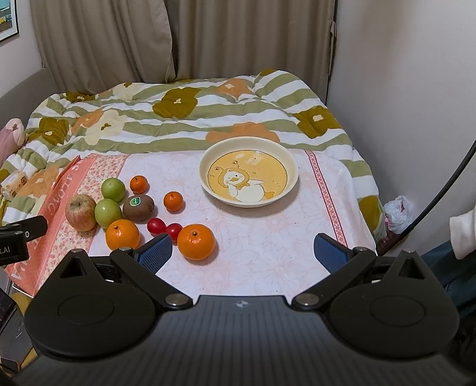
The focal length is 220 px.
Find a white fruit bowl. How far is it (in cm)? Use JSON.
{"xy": [245, 172], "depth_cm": 46.5}
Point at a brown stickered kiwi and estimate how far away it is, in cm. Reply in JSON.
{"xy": [137, 208], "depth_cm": 36.3}
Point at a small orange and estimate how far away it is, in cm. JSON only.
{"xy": [195, 240], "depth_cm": 31.2}
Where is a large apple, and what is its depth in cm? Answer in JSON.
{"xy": [80, 208], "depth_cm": 32.6}
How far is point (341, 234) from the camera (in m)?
0.360
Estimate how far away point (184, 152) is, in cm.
53.3
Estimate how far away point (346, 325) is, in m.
0.043
